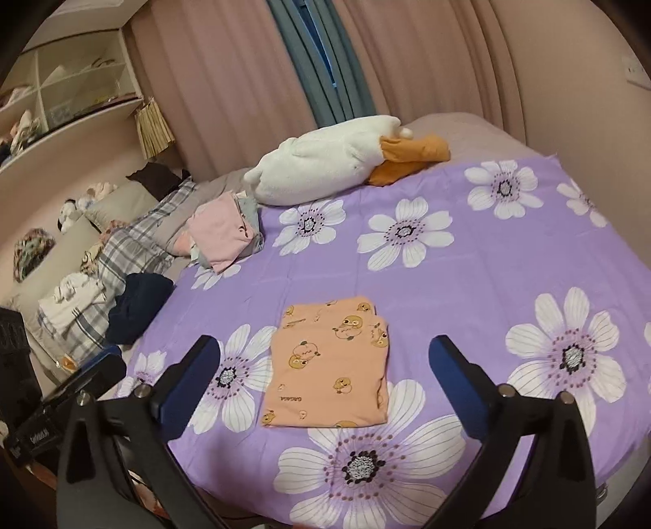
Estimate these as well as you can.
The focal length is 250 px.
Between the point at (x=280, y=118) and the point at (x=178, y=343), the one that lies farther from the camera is the point at (x=280, y=118).
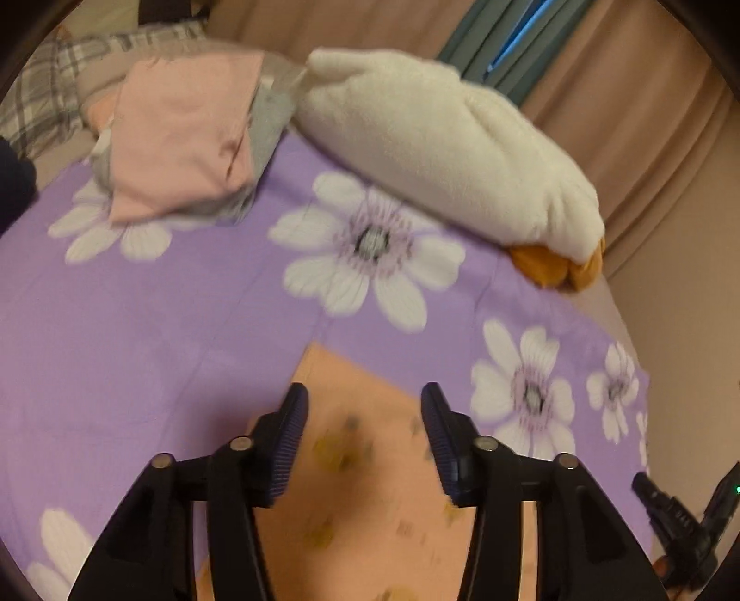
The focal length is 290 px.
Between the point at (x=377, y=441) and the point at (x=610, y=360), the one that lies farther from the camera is the point at (x=610, y=360).
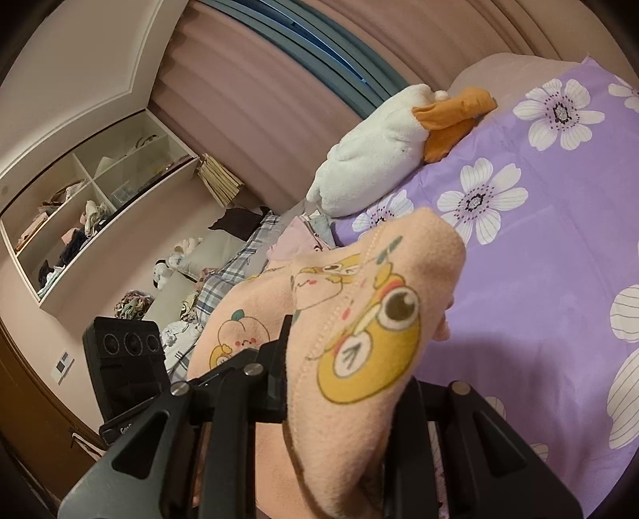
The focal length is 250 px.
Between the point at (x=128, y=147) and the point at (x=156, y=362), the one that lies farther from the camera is the point at (x=128, y=147).
